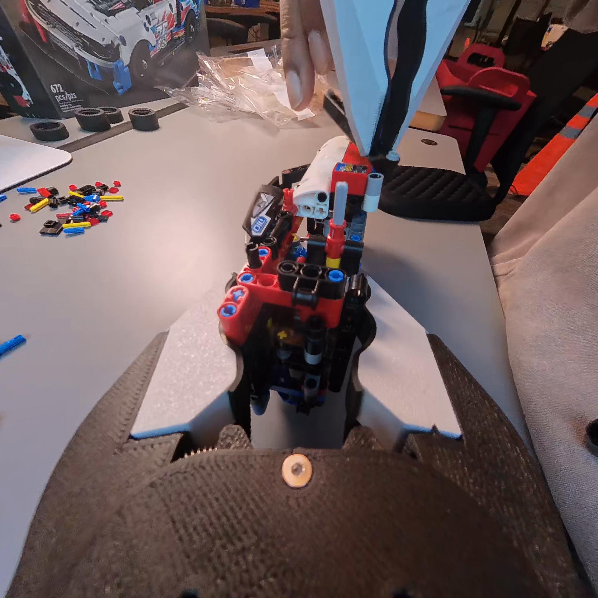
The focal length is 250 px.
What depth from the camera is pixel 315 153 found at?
44.9cm

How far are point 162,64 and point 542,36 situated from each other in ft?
16.028

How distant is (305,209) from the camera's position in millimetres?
121

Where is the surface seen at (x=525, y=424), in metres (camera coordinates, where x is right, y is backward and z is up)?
(0.160, -0.177, -0.089)

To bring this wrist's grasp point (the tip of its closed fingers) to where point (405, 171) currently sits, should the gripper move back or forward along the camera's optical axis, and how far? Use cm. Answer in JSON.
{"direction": "forward", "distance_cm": 23.5}

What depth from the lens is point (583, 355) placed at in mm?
167

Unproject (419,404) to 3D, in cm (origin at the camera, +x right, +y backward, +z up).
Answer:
(3.2, -6.7, -2.8)

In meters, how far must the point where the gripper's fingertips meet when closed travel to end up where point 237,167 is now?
0.310

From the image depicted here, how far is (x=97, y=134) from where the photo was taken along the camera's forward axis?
0.408 metres

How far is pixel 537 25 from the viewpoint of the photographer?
308.6 cm

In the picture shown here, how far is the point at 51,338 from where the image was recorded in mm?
182

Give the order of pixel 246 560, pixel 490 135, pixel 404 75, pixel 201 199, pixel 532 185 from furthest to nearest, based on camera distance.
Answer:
pixel 532 185
pixel 490 135
pixel 201 199
pixel 404 75
pixel 246 560

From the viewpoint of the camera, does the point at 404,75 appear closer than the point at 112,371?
Yes

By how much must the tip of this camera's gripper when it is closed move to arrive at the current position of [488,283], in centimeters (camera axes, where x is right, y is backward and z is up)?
(20.2, -11.6, 0.2)

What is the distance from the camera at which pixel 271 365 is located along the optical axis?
11.6 centimetres

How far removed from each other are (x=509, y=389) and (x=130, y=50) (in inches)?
30.33

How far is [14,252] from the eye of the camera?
0.756 feet

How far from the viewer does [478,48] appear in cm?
104.9

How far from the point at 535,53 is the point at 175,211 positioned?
510.5cm

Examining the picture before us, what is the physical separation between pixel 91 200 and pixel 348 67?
31.6 cm

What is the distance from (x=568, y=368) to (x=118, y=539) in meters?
0.248

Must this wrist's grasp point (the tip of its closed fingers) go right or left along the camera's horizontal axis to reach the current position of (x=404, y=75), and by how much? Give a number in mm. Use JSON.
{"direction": "right", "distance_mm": 45}

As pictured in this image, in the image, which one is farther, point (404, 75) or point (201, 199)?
point (201, 199)

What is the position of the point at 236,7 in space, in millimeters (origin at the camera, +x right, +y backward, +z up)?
(-653, -2623, 3043)

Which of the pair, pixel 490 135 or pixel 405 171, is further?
pixel 490 135

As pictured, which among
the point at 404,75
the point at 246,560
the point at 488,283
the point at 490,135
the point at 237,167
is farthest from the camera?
the point at 490,135

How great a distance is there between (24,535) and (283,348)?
15.4 centimetres
